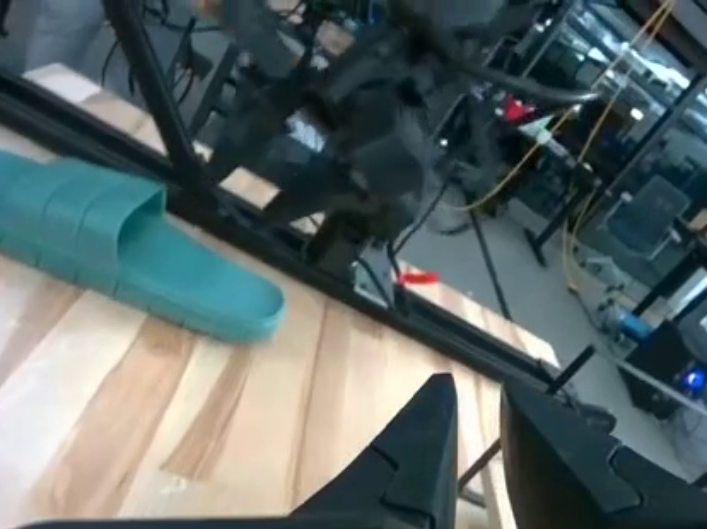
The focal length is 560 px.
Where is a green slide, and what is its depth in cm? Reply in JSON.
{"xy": [67, 214], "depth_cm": 38.9}
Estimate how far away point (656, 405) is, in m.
3.386
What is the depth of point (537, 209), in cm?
475.5
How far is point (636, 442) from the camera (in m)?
2.970
